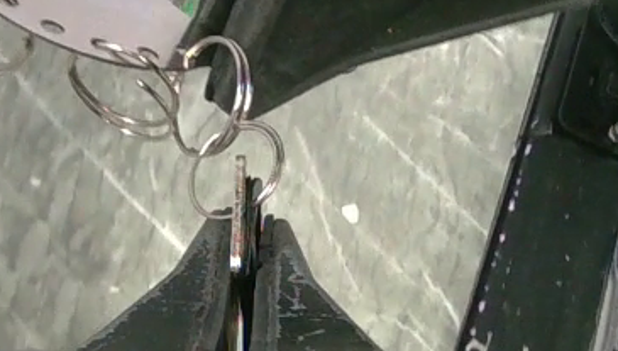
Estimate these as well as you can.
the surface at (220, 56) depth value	5.6 inches.
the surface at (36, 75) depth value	15.1 inches.
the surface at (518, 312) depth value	15.0 inches.
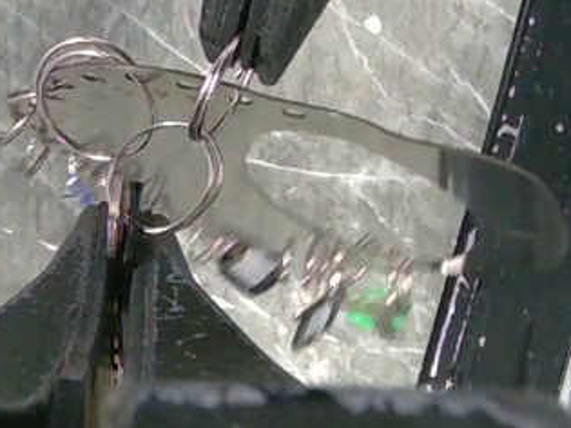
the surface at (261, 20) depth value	4.4 inches.
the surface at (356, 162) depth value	17.1 inches.
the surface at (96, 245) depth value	4.6 inches.
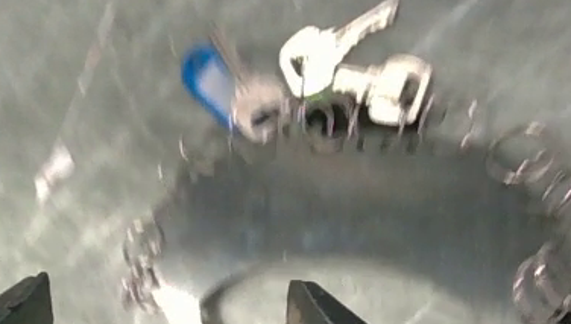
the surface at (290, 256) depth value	11.2 inches.
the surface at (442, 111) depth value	10.6 inches.
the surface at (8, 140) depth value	13.8 inches.
